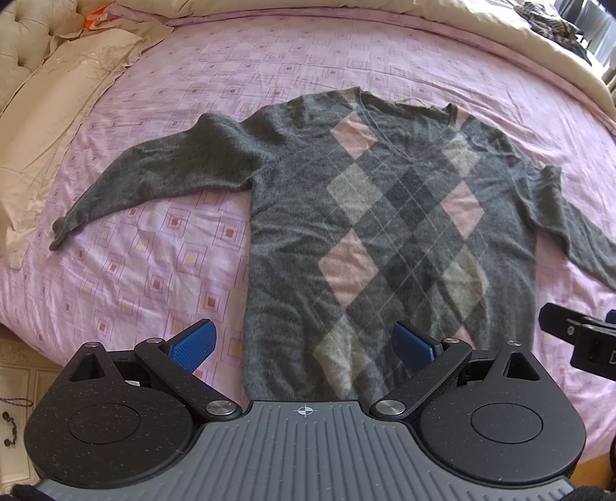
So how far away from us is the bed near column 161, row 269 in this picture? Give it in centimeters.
33.2 centimeters

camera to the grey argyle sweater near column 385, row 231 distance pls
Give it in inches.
13.0 inches

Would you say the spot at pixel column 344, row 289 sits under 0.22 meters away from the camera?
no

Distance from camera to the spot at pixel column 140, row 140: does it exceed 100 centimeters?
no

